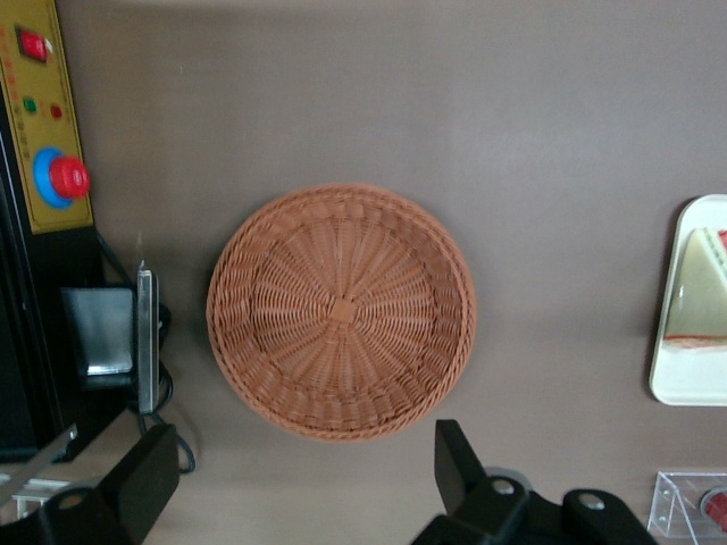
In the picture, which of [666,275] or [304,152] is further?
[666,275]

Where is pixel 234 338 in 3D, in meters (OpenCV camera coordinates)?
(-0.150, 0.069, 0.499)

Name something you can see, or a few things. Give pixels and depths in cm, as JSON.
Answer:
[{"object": "basket", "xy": [341, 312], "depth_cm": 51.9}, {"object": "tray", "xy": [683, 386], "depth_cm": 56.5}, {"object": "sandwich", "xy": [699, 304], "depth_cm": 53.4}]

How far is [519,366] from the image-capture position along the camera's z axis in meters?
0.556

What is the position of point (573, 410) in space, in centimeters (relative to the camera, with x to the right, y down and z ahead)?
(26.9, 17.2, 57.2)

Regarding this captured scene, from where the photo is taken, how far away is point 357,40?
471 millimetres

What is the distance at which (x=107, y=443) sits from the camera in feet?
1.856

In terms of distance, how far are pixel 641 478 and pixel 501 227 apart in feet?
1.322

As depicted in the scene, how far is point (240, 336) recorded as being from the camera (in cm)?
50.7

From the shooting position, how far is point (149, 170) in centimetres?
49.5

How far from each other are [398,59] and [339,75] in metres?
0.066

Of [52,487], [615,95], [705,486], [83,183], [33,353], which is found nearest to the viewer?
[33,353]

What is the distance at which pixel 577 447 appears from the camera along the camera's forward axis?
22.97 inches

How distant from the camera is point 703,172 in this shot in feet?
1.672

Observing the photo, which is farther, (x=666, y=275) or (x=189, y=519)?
(x=189, y=519)

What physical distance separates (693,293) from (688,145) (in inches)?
6.89

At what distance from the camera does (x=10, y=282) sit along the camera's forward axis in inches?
14.81

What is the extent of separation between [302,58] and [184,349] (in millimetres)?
366
